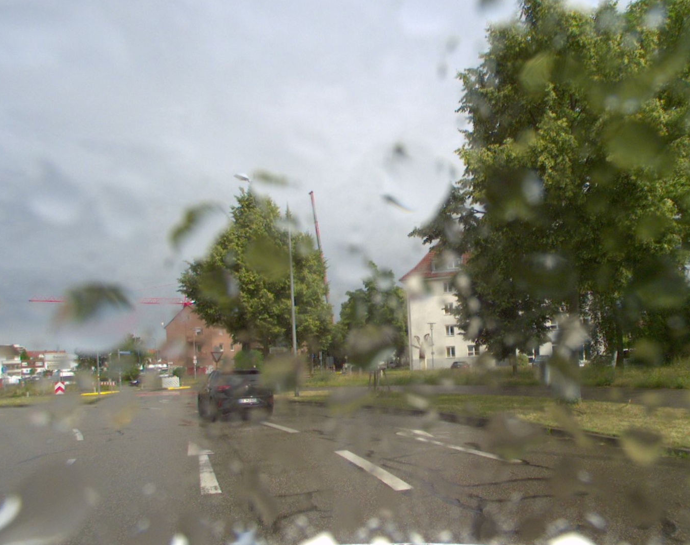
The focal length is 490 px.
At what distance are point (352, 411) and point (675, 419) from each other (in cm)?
906

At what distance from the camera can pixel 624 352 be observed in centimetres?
3079

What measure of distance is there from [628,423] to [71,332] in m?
32.0

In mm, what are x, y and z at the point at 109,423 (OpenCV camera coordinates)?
(-14906, 9571, 31808)

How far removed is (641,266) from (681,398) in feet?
16.0

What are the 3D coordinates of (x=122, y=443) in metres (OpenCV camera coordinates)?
(-4.87, 3.72, 10.88)

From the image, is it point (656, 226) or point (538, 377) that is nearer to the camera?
point (656, 226)

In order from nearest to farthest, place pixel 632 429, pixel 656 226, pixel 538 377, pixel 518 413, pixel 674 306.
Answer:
pixel 632 429 → pixel 656 226 → pixel 518 413 → pixel 538 377 → pixel 674 306

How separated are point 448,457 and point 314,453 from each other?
7.96ft

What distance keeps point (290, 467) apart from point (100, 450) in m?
4.82

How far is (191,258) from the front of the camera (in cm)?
2815

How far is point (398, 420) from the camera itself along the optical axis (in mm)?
12650

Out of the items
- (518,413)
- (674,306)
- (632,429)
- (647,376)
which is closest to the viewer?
(632,429)

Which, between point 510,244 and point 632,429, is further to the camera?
point 510,244

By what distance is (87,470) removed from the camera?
25.5 feet

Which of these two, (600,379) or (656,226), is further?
(600,379)

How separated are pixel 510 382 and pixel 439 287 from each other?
39817 millimetres

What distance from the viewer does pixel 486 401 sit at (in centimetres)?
1546

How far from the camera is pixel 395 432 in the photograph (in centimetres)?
1033

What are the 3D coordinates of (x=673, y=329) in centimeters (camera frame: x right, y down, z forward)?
(1883, 311, 2645)

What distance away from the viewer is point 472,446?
7984mm

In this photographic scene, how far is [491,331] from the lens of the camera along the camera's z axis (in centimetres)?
2541

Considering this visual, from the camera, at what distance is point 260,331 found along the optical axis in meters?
30.8
